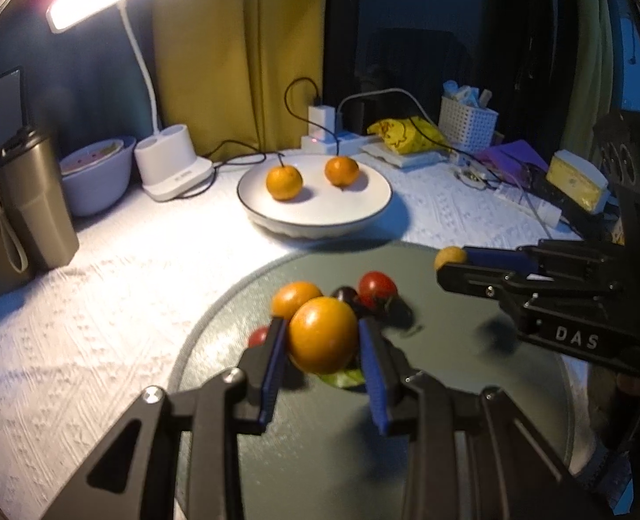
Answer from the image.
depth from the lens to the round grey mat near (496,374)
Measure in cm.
Somewhere near 15.6 centimeters.
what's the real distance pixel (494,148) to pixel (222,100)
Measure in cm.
The distance is about 50.9 centimeters.
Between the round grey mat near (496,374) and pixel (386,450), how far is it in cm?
Somewhere around 10.0 centimeters.
